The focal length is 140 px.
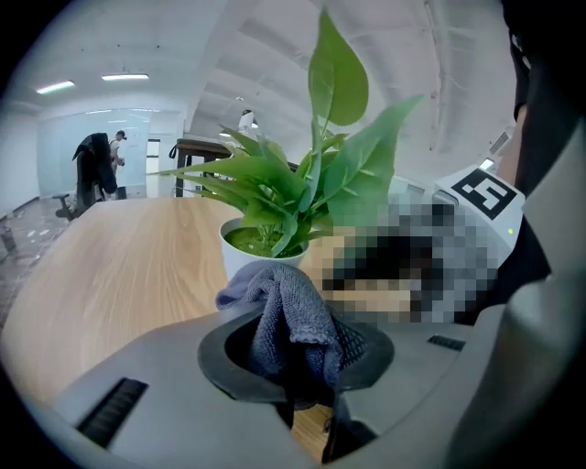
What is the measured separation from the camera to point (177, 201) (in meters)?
0.47

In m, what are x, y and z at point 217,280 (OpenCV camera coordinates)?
(-0.120, 0.075, 0.204)

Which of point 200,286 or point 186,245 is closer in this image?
point 200,286

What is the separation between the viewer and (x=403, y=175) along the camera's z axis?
3879 millimetres

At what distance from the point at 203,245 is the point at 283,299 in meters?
0.27

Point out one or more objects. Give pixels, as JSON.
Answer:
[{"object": "cloth", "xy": [288, 316]}, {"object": "white pot", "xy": [238, 254]}]

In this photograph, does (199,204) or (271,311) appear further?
(199,204)

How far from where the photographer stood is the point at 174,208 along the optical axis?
1.343 ft

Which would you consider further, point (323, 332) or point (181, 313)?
point (181, 313)

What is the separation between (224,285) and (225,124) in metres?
6.59

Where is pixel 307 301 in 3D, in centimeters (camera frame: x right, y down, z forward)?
(1.0, 4.1, 7.8)

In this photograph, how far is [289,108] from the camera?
358.9cm

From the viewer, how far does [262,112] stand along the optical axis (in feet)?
12.33

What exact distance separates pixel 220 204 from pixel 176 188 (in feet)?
1.00

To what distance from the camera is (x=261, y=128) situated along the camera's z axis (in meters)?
4.64

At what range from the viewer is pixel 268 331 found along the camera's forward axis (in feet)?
0.23

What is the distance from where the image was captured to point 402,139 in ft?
11.03

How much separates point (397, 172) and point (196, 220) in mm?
5889
